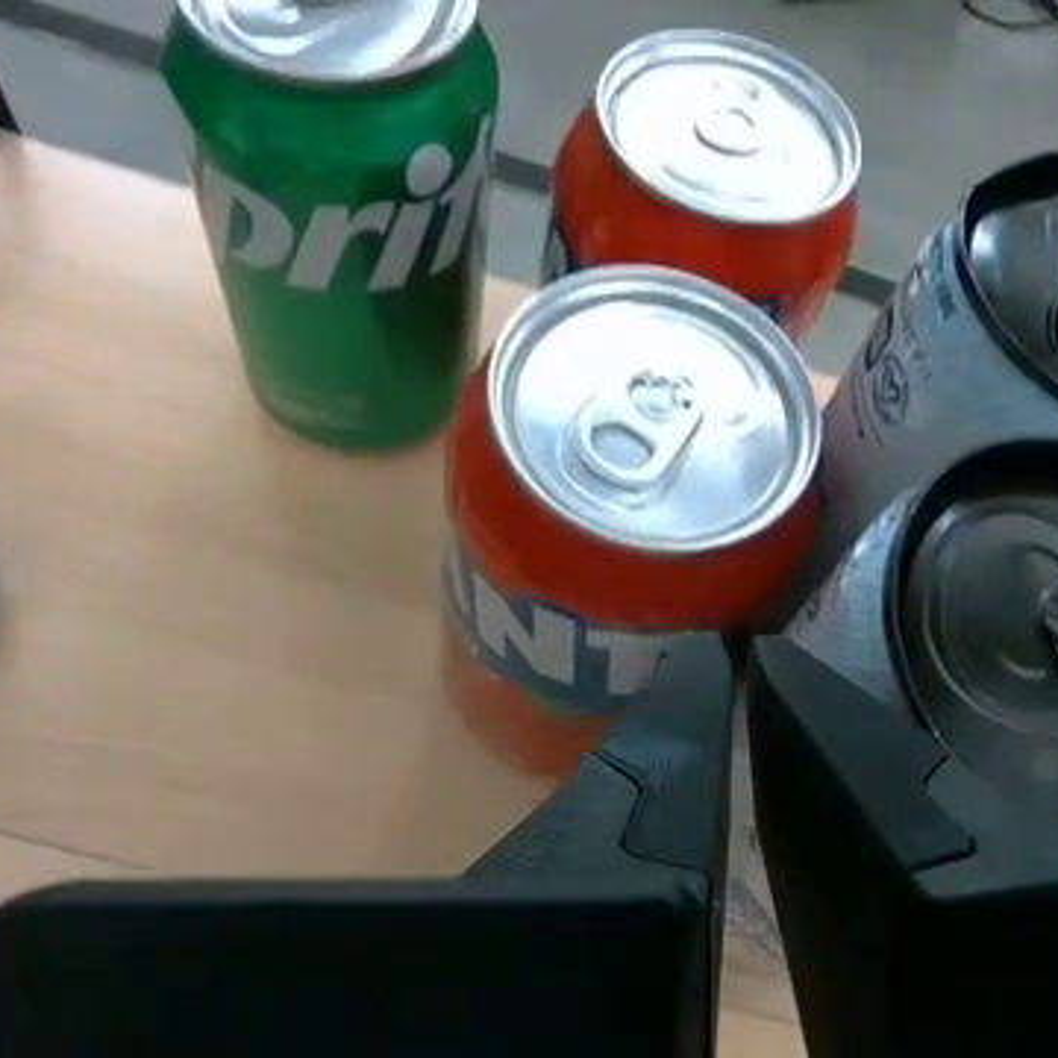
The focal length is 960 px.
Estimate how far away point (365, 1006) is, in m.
0.04
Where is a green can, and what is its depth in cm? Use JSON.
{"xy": [336, 89], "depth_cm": 17.6}
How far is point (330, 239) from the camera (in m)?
0.20
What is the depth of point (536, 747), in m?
0.22
